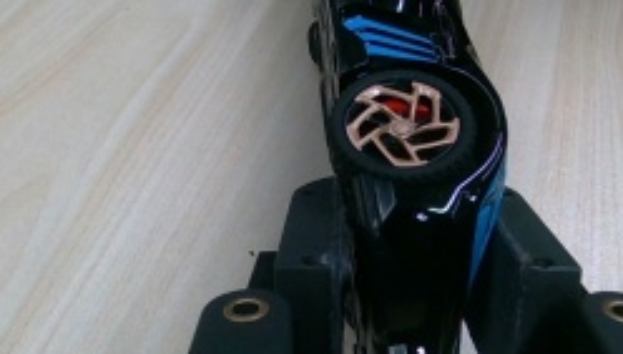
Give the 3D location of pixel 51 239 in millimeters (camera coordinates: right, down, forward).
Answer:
(-67, 16, 146)

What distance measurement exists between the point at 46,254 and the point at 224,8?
0.104 meters

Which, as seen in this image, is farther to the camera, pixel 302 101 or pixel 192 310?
pixel 302 101

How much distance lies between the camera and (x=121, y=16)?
0.649 ft

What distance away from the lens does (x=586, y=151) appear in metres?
0.158

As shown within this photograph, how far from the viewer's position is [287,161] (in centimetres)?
15.9

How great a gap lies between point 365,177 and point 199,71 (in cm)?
12.2

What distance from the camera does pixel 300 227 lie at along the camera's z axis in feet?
0.261

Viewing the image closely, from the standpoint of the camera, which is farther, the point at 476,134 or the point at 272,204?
the point at 272,204

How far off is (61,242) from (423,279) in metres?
0.108

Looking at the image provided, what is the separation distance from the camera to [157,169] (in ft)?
0.520

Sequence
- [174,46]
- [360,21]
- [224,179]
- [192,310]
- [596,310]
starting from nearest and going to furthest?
[596,310]
[360,21]
[192,310]
[224,179]
[174,46]

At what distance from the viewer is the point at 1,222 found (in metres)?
0.150

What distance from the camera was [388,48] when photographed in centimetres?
8.5

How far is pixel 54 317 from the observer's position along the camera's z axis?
0.134 metres

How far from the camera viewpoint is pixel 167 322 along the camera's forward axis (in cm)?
13.2

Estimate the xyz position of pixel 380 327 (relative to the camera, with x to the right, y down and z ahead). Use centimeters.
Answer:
(1.0, 2.2, 7.7)

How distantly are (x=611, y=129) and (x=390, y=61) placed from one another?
11.4 cm

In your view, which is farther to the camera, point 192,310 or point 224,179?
point 224,179

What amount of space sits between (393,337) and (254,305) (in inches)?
0.84

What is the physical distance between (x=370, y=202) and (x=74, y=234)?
10.4 centimetres

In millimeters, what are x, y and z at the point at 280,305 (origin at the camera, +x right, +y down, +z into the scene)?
(-4, 16, 69)

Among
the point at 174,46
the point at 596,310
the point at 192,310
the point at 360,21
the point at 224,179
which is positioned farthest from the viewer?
the point at 174,46
